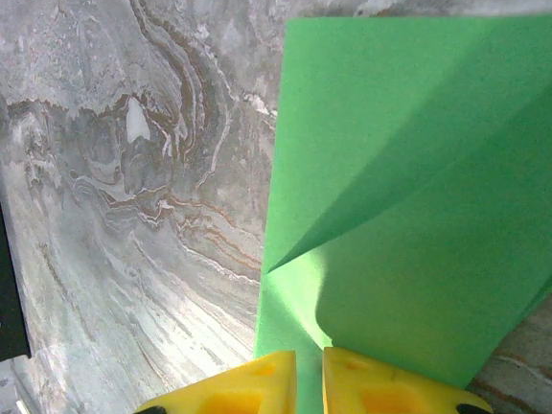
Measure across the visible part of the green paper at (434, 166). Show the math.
True size ≈ 6.7 cm
Endpoints: (434, 18), (434, 378)
Apparent size = 378 - 18 = 360 px
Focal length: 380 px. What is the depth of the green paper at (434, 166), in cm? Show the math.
Distance = focal length × true size / apparent size = 380 × 6.7 / 360 = 7.1 cm
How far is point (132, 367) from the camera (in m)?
0.200
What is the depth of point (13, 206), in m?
0.363
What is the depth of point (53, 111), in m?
0.226
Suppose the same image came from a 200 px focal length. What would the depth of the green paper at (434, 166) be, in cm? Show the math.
Distance = focal length × true size / apparent size = 200 × 6.7 / 360 = 3.7 cm
